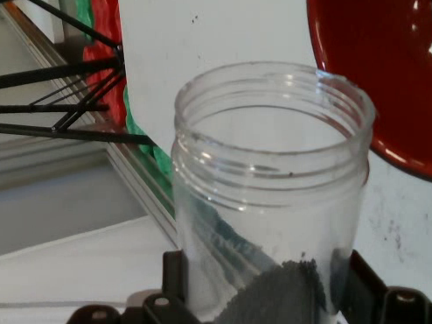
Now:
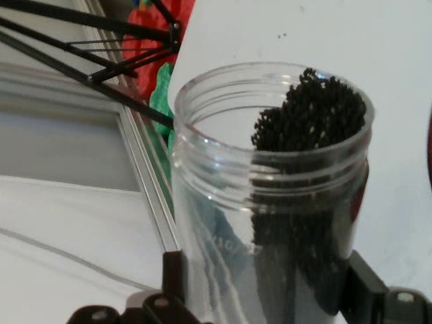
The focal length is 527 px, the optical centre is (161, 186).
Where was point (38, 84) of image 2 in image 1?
[20, 152]
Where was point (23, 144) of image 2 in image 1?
[25, 214]
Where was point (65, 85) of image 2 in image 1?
[45, 143]
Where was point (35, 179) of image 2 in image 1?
[45, 242]
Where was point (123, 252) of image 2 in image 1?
[149, 279]
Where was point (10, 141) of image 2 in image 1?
[12, 215]
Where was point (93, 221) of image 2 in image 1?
[111, 260]
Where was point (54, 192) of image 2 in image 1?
[67, 247]
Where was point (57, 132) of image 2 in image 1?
[54, 190]
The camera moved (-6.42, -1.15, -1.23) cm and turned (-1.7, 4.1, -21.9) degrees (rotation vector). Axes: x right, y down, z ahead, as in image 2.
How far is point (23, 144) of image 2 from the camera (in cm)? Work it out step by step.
In image 1: (25, 214)
Lens distortion: small
With the camera's turn undone = (25, 214) rotated by (1.7, -4.1, 21.9) degrees = (-13, 138)
Shift in x = -13 - 23 = -36 px
Pixels from centre = -13 - 161 = -174 px
Depth = (focal length * move right - pixels from centre * move ahead) / shift = (527 * (-6.42) - (-174) * (-1.23)) / (-36) = (-3383.34 - 214.02) / (-36) = -3597.36 / (-36) = 99.9 cm
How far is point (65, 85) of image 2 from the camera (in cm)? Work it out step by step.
In image 1: (45, 143)
Lens distortion: small
With the camera's turn undone = (45, 143) rotated by (1.7, -4.1, 21.9) degrees = (33, 78)
Shift in x = 33 - 65 = -32 px
Pixels from centre = 33 - 161 = -128 px
Depth = (focal length * move right - pixels from centre * move ahead) / shift = (527 * (-6.42) - (-128) * (-1.23)) / (-32) = (-3383.34 - 157.44) / (-32) = -3540.78 / (-32) = 110.6 cm
